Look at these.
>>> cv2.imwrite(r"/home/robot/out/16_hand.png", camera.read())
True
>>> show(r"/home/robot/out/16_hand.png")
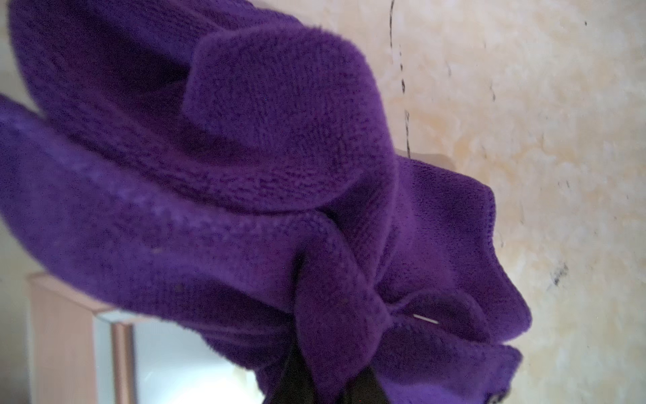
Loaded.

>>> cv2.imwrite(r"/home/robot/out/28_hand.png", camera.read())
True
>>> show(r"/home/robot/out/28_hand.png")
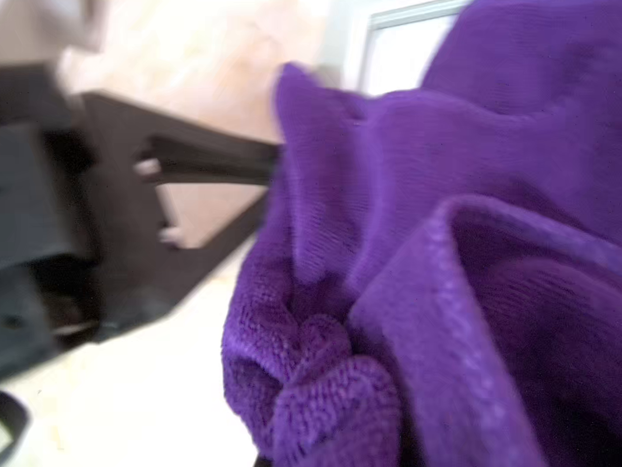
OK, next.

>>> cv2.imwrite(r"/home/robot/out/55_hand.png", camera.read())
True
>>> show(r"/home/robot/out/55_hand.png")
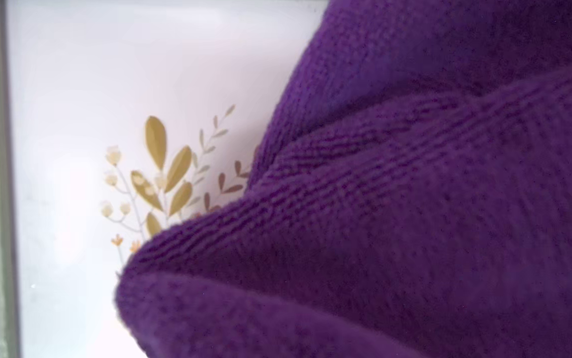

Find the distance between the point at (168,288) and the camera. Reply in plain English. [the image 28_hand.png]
Roughly 90 millimeters from the viewpoint.
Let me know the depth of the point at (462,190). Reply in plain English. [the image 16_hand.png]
The camera is 133 millimeters from the point at (462,190).
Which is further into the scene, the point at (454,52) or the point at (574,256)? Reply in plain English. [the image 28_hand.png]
The point at (454,52) sits farther back.
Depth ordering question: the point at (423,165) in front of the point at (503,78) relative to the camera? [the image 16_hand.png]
yes
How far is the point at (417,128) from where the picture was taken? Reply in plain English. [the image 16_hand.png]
Approximately 156 millimeters.
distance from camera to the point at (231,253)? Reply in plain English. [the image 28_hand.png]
107 millimeters from the camera.
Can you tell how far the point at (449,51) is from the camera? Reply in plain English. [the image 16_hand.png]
Looks like 169 millimeters.
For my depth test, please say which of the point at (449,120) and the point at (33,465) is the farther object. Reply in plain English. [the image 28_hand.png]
That would be the point at (33,465).
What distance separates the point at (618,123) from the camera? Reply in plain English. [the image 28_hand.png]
It's about 83 millimeters away.
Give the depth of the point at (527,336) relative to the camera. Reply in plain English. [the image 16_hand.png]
172 millimeters from the camera.
